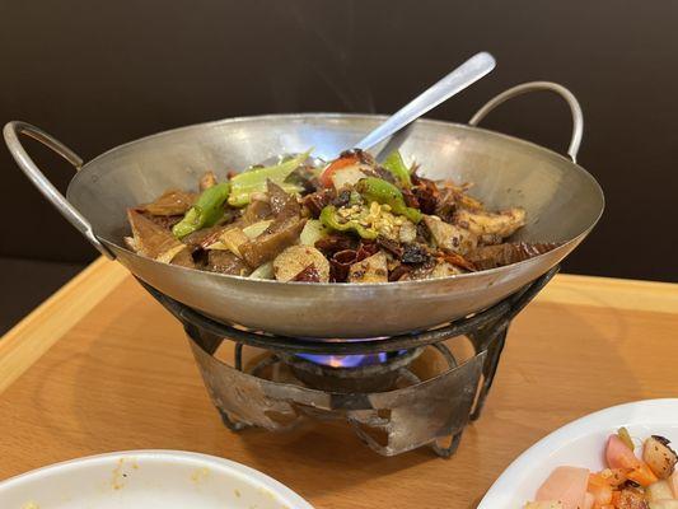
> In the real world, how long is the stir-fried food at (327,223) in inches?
It measures roughly 8.8 inches.
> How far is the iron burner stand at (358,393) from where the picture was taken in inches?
Close to 17.1 inches.
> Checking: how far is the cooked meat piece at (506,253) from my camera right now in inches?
Depth: 18.1 inches.
